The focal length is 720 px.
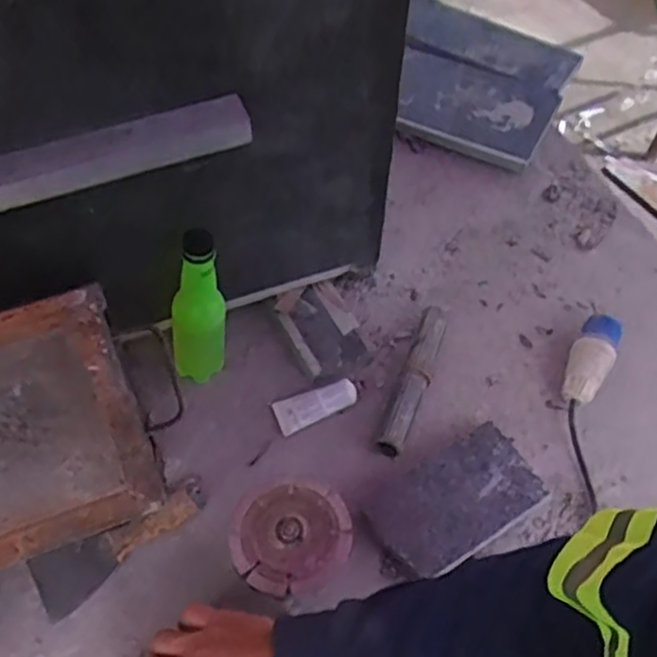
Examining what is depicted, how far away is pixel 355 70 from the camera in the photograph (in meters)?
0.664

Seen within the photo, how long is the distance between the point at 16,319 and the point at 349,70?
36.7 cm

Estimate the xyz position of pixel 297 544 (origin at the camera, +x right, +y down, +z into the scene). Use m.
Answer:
(-0.027, 0.190, 0.637)

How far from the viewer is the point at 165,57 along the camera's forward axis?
584mm

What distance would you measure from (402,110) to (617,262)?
15.29 inches

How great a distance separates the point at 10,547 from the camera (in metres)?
0.609

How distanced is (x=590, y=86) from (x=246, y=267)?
77.91 inches

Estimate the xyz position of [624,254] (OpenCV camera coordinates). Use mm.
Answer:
(392, -98, 959)

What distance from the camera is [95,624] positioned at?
677mm

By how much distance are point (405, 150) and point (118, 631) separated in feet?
2.371

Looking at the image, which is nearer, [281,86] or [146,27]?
[146,27]

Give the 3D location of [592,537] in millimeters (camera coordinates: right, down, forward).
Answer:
(163, 129, 448)

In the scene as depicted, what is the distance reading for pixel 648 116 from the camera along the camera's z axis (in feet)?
7.461

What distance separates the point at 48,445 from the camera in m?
0.611

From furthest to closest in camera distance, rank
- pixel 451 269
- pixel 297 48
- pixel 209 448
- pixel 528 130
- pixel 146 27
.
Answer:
pixel 528 130
pixel 451 269
pixel 209 448
pixel 297 48
pixel 146 27

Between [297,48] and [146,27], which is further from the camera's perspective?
[297,48]

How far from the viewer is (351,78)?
672 millimetres

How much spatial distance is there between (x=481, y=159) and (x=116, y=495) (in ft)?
2.309

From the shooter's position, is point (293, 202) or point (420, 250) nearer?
point (293, 202)

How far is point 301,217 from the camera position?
31.62 inches

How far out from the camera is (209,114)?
63.0 cm

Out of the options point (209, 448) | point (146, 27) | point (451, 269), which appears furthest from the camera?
point (451, 269)

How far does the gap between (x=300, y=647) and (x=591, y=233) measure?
28.29 inches
